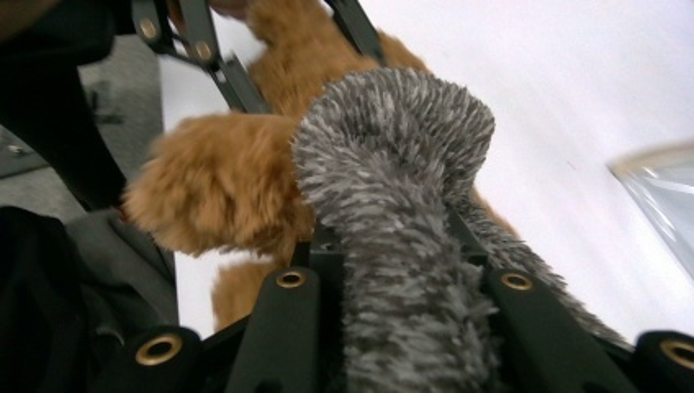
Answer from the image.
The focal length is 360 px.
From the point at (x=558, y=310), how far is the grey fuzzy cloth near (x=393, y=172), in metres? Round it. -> Around 0.04 m.
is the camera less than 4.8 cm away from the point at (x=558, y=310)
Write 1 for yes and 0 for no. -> 0
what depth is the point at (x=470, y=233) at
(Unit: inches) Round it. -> Around 4 in.
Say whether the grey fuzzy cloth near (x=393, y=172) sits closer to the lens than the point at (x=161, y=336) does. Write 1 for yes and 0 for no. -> 0
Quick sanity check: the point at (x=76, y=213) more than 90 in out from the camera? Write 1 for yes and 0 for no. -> 0
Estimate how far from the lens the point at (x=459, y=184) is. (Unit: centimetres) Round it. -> Around 11 cm.
